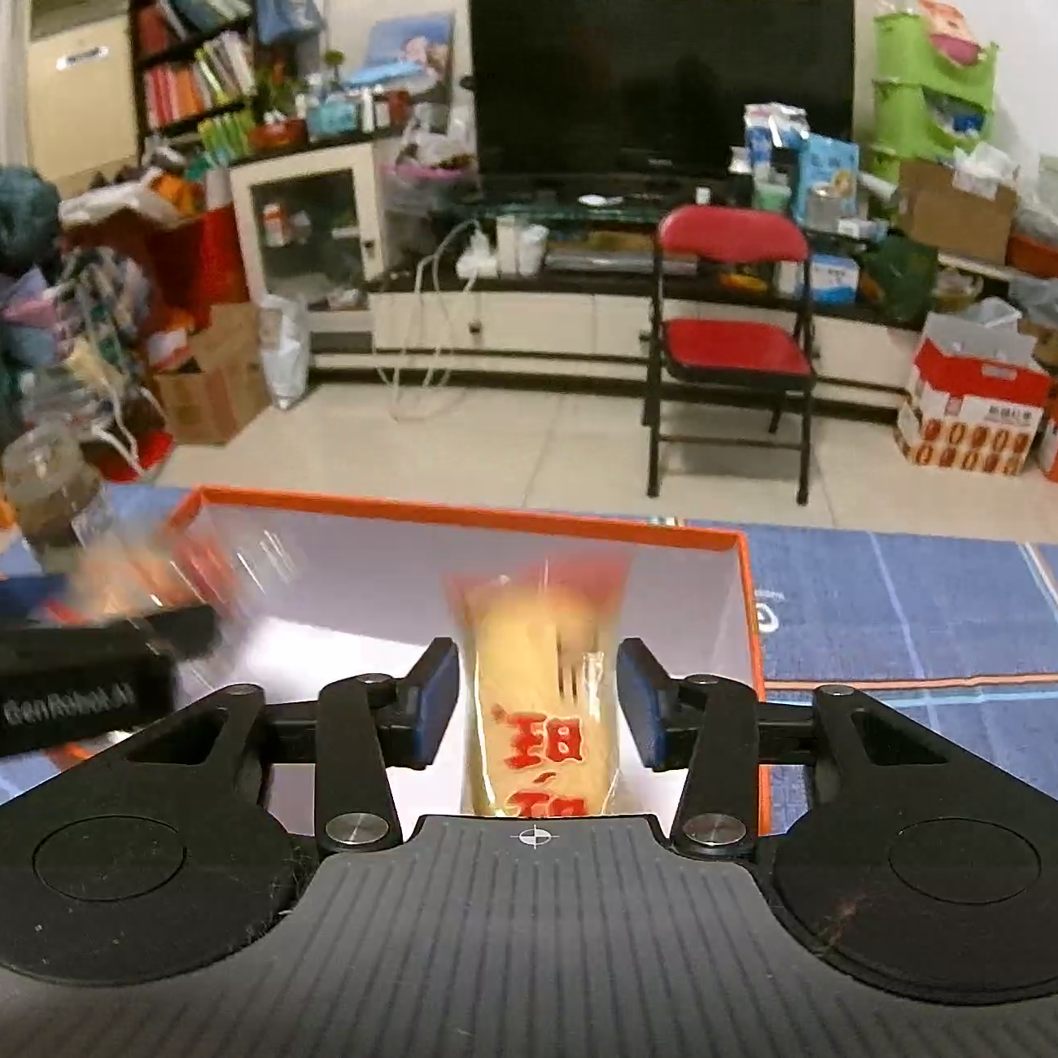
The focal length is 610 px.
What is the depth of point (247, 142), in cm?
139.6
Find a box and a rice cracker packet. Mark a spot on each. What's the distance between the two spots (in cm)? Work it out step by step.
Box: pixel (215, 395), depth ≈ 130.6 cm
Rice cracker packet: pixel (536, 630), depth ≈ 12.6 cm
Difference across the image ≈ 85.7 cm
Depth difference = 130.6 - 12.6 = 118.0 cm
Distance = √(difference across the image² + depth difference²) = √(85.7² + 118.0²) = 145.8 cm
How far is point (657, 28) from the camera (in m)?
1.160
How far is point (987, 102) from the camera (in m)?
1.034
